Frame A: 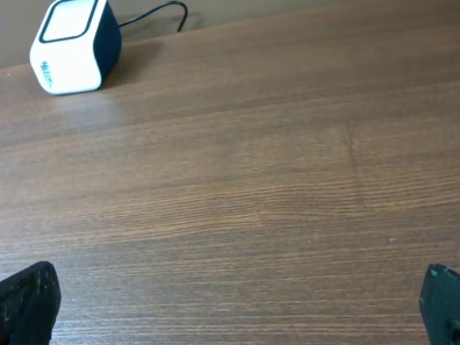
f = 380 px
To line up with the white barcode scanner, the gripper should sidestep left.
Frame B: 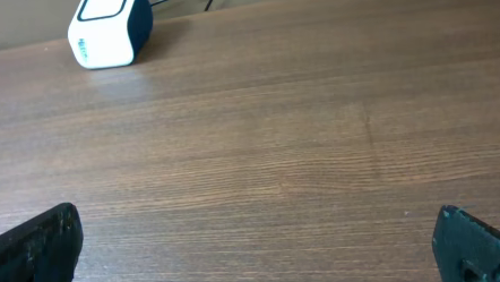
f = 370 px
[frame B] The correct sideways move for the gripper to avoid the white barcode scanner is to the right.
